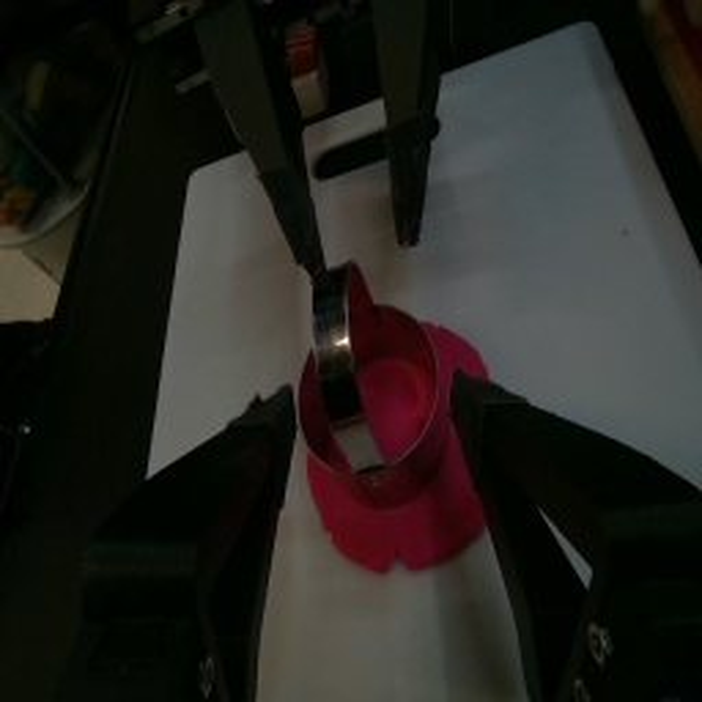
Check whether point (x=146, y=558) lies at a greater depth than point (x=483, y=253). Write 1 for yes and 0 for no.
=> 0
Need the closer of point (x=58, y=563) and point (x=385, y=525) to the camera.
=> point (x=385, y=525)
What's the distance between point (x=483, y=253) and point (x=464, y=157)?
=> 5.4cm
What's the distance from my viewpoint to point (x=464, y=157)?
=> 24.0cm
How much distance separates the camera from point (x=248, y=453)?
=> 9.8cm
